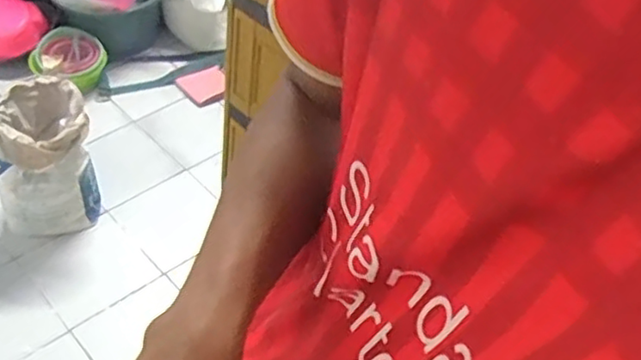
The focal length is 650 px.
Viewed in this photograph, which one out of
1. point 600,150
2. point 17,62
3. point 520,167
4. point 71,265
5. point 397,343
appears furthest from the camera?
point 17,62

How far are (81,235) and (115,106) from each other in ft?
1.64

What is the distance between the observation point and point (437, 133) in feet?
0.77

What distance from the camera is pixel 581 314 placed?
202 mm

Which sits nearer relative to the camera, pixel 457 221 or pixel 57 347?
pixel 457 221

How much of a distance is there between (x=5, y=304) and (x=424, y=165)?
1591 millimetres

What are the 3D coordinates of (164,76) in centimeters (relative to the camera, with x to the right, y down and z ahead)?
(-52.3, -34.8, 216.7)

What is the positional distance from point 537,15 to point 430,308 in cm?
12.3

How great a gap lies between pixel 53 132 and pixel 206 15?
0.95m

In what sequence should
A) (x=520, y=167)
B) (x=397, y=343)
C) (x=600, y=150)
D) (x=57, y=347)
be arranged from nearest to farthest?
1. (x=600, y=150)
2. (x=520, y=167)
3. (x=397, y=343)
4. (x=57, y=347)

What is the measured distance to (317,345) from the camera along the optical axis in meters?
0.34

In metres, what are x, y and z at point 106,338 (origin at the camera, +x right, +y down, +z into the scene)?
(-0.529, 0.391, 1.543)

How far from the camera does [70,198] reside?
165.3 centimetres

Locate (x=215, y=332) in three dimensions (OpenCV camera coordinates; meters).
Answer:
(-0.052, 0.075, 0.312)

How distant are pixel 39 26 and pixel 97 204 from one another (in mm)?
767

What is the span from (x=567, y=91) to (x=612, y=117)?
0.054 ft

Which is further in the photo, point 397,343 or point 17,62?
point 17,62

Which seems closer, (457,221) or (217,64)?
(457,221)

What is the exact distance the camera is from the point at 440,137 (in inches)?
9.20

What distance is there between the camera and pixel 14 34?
2.04 metres

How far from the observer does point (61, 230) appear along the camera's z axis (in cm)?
168.1

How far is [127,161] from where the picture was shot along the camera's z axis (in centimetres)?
191.1

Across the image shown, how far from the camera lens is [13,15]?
2.02 m
